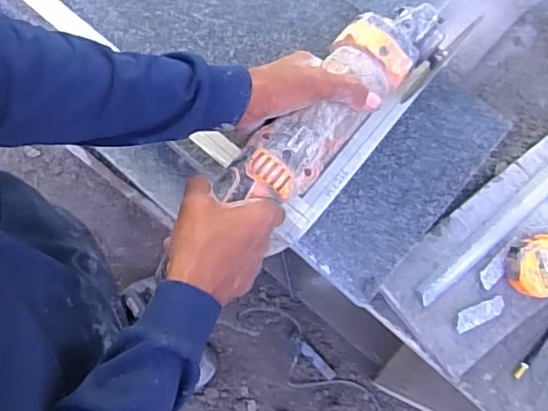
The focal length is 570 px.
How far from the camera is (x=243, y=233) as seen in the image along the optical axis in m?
0.445

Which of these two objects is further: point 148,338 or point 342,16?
point 342,16

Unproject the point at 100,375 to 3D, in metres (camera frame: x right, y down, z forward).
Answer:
(-0.119, 0.117, 0.383)

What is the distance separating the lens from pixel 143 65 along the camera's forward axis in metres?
0.432

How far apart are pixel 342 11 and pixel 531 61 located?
23.0cm

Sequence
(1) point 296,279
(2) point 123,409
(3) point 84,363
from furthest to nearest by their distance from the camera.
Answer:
(1) point 296,279 → (3) point 84,363 → (2) point 123,409

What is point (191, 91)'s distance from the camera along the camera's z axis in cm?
44.3

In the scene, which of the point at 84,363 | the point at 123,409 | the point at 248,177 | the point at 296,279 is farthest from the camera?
the point at 296,279

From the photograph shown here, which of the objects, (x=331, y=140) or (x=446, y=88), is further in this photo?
(x=446, y=88)

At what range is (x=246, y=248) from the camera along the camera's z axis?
44.3cm

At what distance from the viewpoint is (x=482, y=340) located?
23.37 inches

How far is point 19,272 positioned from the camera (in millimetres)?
385

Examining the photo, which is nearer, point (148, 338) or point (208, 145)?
point (148, 338)

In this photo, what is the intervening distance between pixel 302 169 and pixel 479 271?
0.239m

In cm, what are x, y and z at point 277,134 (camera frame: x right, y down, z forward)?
(0.3, -6.2, 49.2)

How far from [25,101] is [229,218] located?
0.584 feet

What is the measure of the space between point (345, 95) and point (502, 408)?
362 mm

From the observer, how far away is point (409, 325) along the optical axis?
599mm

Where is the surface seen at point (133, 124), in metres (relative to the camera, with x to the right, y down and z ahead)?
(-0.112, -0.065, 0.441)

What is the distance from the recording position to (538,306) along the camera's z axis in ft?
2.000

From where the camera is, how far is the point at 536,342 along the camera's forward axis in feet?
1.994

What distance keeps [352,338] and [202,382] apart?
0.352 metres

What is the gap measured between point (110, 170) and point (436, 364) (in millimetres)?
986
